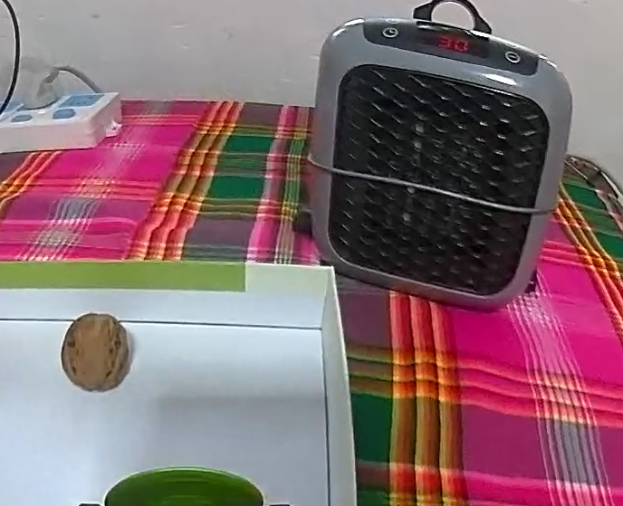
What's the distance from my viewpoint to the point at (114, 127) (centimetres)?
About 45.3 cm from the camera.
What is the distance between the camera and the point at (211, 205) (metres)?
I'd estimate 0.349 m.
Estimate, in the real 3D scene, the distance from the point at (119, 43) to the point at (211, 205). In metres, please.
Straight line: 0.318 m.
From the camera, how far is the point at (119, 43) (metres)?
Its depth is about 0.554 m.
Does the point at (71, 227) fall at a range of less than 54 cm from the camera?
Yes.
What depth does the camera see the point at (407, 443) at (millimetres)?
209 mm, roughly.
